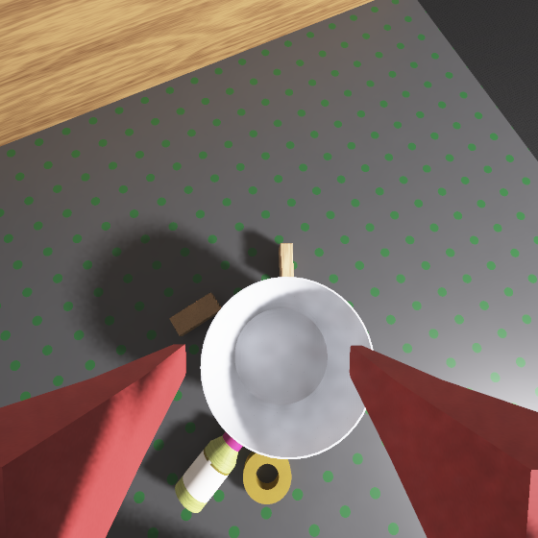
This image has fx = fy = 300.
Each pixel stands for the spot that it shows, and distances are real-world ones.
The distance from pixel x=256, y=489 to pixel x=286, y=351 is 18.7 centimetres.
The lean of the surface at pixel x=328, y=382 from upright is 14 deg.
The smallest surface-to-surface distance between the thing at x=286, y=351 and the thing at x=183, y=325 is 3.6 centimetres.
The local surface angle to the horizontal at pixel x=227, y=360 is 77 deg.
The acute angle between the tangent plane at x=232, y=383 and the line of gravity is 13 deg.
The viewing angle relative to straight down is 12 deg.
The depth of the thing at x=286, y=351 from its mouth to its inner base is 12.5 centimetres.
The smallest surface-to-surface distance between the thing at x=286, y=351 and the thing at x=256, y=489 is 4.9 centimetres.
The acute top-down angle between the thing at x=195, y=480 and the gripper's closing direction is 50 deg.
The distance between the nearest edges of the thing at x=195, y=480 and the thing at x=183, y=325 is 14.6 centimetres.
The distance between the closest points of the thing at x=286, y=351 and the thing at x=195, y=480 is 4.0 centimetres.
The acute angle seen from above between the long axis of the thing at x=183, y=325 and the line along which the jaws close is 34 deg.
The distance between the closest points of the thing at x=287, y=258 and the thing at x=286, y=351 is 2.8 centimetres.
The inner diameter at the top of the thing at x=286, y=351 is 19.3 centimetres.
